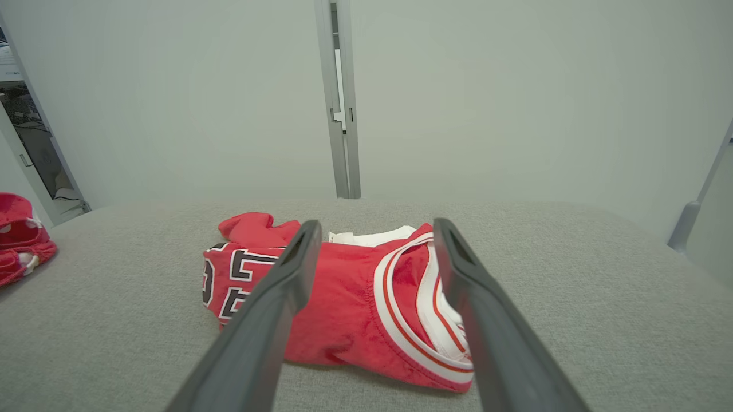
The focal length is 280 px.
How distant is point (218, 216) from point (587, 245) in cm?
56.3

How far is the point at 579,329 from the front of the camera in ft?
0.812

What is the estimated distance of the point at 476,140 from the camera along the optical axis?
0.746m

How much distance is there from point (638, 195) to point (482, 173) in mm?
430

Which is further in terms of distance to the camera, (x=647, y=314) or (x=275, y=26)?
(x=275, y=26)

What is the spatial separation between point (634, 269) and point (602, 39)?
0.585 metres

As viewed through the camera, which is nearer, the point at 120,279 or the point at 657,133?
the point at 120,279

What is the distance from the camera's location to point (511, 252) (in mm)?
353

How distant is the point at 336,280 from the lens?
0.233 meters

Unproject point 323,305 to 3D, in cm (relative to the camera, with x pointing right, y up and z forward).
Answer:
(-3.2, -7.8, 22.0)

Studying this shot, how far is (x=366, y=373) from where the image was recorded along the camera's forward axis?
225 mm

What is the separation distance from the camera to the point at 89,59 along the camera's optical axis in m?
0.788

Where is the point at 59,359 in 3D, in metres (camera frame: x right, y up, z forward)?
(-0.288, -0.145, 0.247)

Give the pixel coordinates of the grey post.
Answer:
(683, 229)

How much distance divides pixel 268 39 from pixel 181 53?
10.22 inches

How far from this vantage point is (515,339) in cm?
6.1

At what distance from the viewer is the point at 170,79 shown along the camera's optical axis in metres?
0.785

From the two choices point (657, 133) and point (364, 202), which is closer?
point (364, 202)
